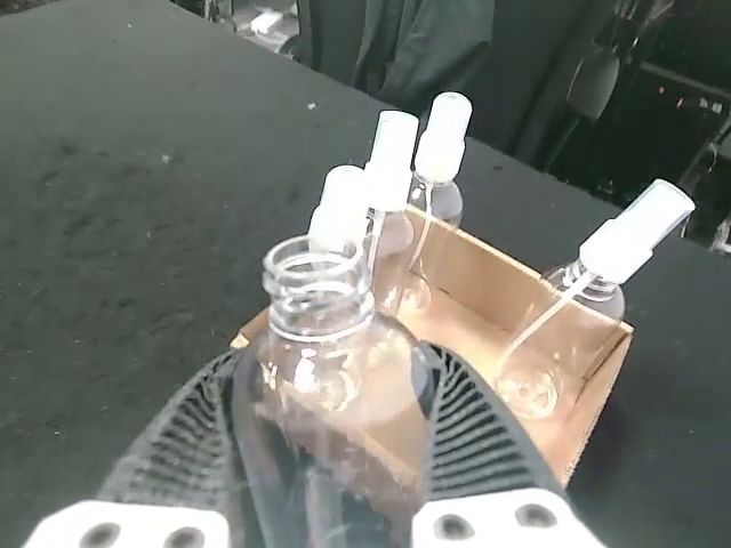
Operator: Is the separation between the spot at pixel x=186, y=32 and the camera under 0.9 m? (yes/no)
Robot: Yes
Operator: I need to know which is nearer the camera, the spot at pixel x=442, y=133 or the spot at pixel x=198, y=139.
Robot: The spot at pixel x=442, y=133
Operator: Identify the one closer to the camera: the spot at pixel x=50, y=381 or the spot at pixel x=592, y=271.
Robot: The spot at pixel x=592, y=271
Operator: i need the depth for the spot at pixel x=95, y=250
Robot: ~0.326 m
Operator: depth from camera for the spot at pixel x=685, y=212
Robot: ~0.177 m
